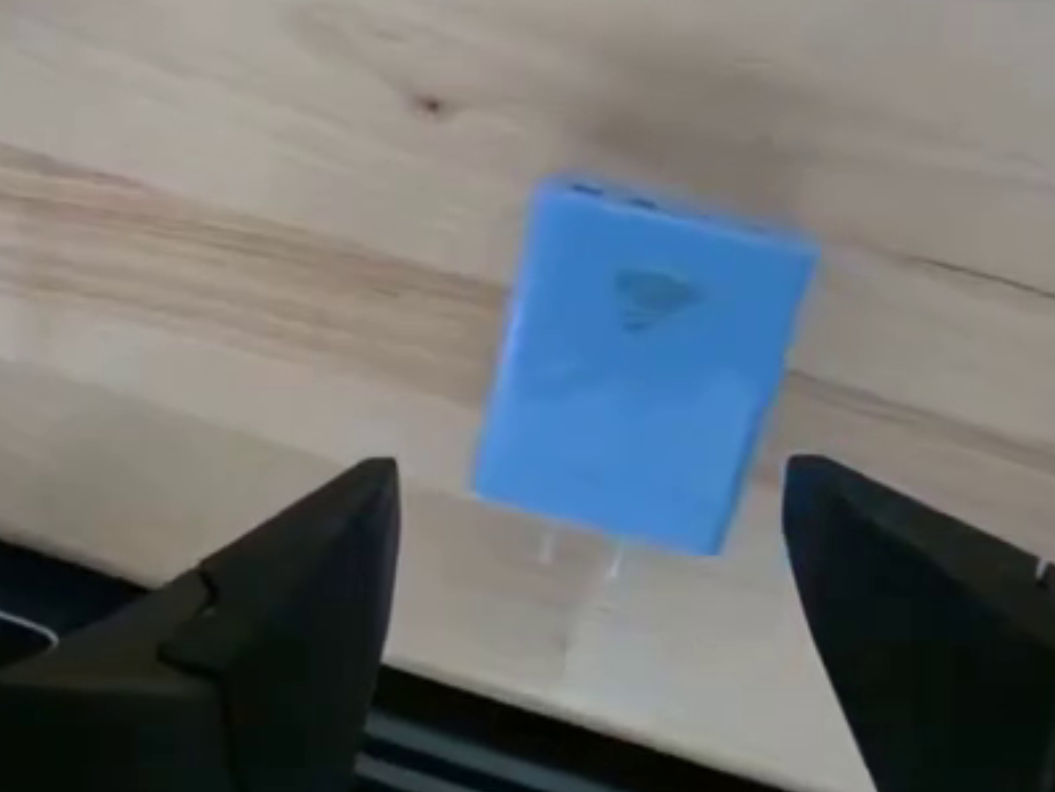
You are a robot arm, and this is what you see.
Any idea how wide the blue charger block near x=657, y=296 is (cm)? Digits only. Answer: 4.2
